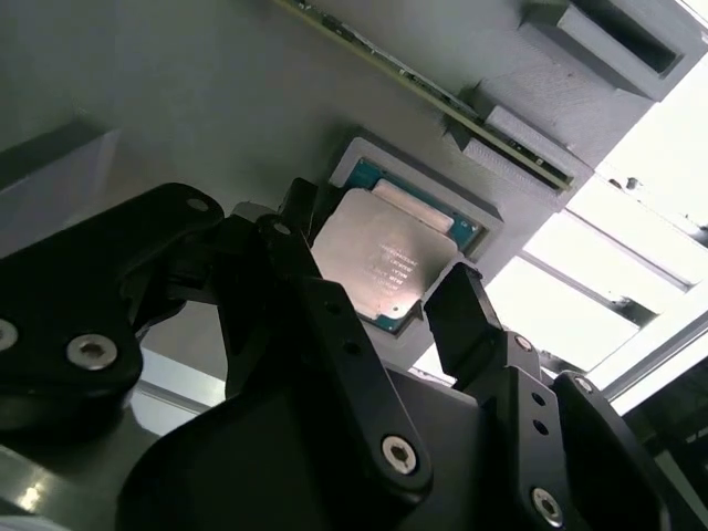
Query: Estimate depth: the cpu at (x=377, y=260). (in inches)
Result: 6 inches
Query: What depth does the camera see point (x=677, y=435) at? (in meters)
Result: 1.11 meters
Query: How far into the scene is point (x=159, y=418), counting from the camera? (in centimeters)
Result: 23 centimeters
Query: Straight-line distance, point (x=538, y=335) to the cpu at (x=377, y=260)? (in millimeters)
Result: 90 millimeters
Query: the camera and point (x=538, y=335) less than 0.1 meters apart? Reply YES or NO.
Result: NO
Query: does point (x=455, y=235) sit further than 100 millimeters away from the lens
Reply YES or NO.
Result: YES
